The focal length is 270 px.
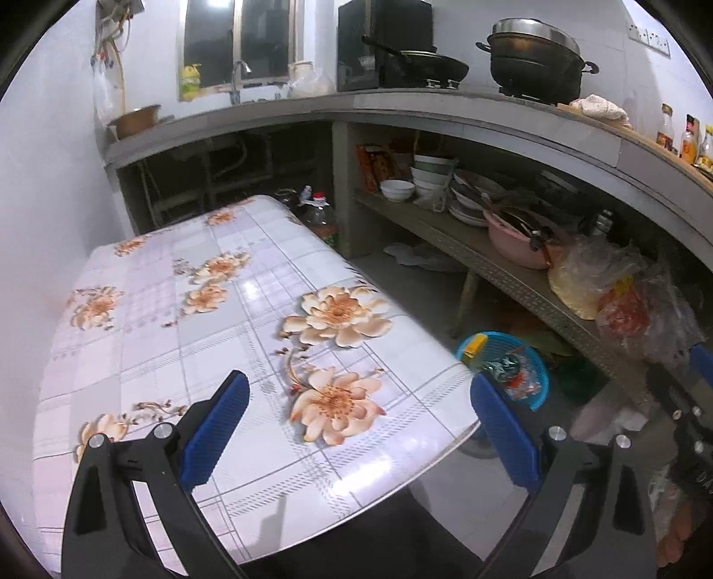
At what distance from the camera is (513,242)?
61.2cm

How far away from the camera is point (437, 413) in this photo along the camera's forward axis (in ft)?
0.776

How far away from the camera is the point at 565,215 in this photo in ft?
2.250

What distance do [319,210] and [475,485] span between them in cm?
114.6

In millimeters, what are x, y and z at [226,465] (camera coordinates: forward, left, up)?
(190, 116, -150)

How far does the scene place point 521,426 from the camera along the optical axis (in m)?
0.067

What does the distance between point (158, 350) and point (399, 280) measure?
1.034m

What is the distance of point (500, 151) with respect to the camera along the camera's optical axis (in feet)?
2.885

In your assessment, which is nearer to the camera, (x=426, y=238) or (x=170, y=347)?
(x=170, y=347)

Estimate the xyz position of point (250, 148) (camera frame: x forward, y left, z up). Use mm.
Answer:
(1262, 583, 817)

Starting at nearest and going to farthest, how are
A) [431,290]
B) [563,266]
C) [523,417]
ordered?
[523,417] → [563,266] → [431,290]

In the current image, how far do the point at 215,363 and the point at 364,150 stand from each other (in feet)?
3.356

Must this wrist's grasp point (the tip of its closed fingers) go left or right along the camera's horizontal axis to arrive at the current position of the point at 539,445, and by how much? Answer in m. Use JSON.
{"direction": "right", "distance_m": 0.054}

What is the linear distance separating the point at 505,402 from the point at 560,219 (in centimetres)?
93.1

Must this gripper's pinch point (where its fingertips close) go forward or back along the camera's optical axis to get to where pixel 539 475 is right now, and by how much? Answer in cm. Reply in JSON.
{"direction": "back", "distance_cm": 8.0}

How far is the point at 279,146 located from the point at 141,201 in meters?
0.854

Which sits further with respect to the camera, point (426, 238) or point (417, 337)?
point (426, 238)

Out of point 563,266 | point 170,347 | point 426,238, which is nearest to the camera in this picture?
point 170,347

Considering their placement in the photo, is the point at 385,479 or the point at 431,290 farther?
the point at 431,290

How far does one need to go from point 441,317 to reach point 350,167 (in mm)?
721

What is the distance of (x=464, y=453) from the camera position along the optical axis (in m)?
0.609

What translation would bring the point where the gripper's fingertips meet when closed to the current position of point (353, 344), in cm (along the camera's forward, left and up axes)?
(17.5, 0.3, -1.8)

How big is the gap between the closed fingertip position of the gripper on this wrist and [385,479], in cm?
13.3

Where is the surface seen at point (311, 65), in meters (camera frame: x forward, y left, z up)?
(1.187, 0.271, 1.399)

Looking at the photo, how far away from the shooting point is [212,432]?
0.074 m

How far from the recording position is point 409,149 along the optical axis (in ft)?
3.747

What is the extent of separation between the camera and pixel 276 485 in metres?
0.182
